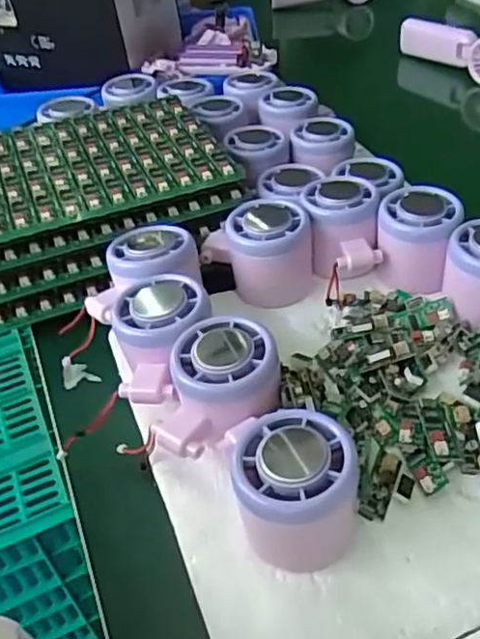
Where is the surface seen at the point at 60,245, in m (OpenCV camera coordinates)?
(-0.119, -0.049, 0.435)

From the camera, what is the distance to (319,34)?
3.253ft

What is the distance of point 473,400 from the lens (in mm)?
335

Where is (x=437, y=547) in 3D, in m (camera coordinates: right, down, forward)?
(0.095, 0.110, 0.289)

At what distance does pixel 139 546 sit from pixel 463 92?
25.40 inches

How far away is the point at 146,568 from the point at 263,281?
211 millimetres

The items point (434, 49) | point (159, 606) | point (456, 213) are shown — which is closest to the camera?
point (159, 606)

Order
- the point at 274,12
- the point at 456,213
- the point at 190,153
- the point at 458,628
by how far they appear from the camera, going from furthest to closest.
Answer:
the point at 274,12 > the point at 190,153 > the point at 456,213 > the point at 458,628

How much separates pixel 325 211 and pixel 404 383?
134mm

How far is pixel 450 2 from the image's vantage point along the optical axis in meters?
0.941

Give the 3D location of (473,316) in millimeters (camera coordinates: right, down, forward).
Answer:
(147, -2, 381)

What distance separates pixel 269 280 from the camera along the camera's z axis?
1.471 ft

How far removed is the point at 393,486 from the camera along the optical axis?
308 millimetres

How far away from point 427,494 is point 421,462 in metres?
0.017

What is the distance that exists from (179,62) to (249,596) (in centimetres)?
55.4

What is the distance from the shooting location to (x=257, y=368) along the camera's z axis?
0.317 m

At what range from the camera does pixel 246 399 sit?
12.38 inches

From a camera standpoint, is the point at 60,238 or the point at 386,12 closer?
the point at 60,238

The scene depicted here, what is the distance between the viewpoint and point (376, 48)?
3.179 ft

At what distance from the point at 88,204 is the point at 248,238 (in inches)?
4.48

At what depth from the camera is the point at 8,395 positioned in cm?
89.6

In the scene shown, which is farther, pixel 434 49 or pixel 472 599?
pixel 434 49

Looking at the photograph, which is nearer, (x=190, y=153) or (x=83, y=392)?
(x=83, y=392)
